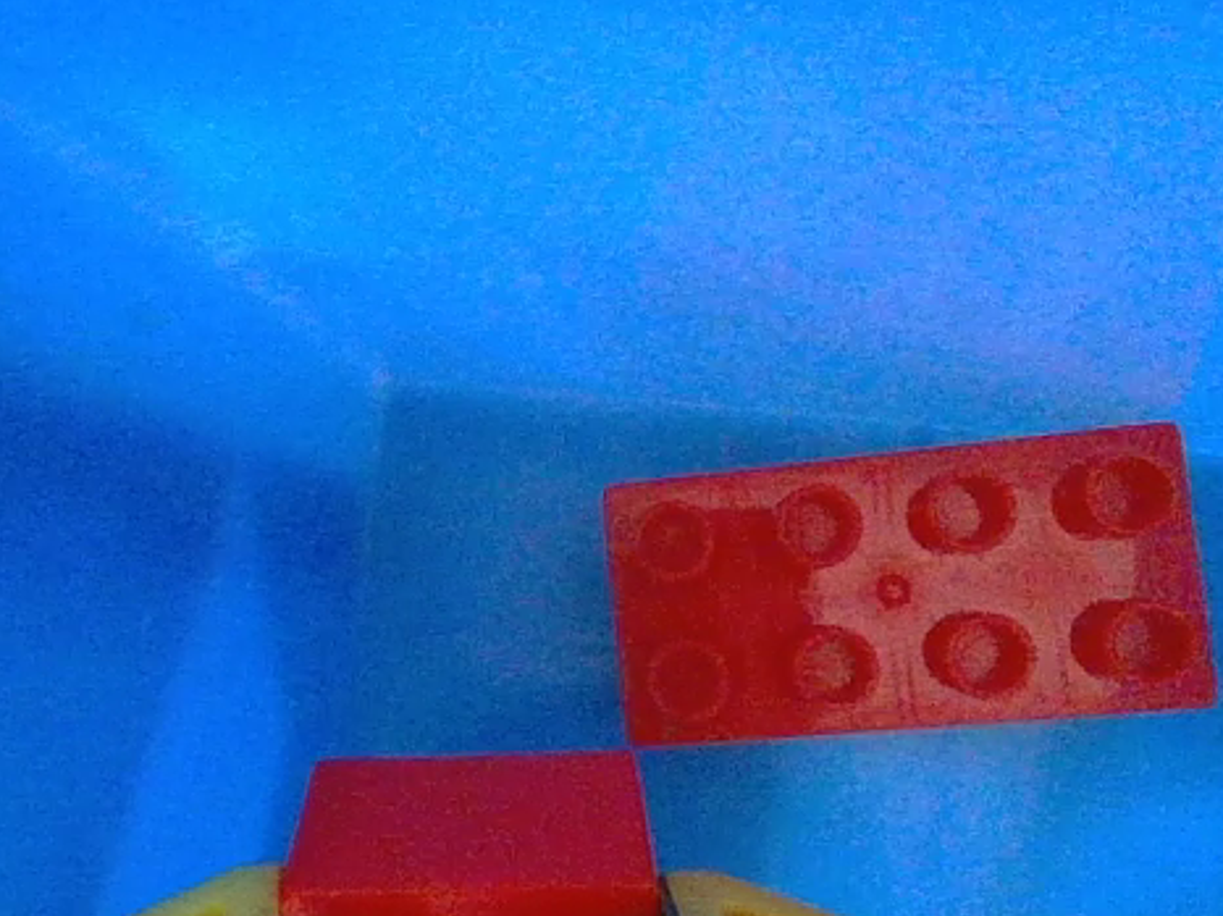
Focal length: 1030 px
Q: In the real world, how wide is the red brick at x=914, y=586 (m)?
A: 0.03 metres
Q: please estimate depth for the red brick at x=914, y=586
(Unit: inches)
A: 5 inches
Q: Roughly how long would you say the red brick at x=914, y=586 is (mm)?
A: 66 millimetres
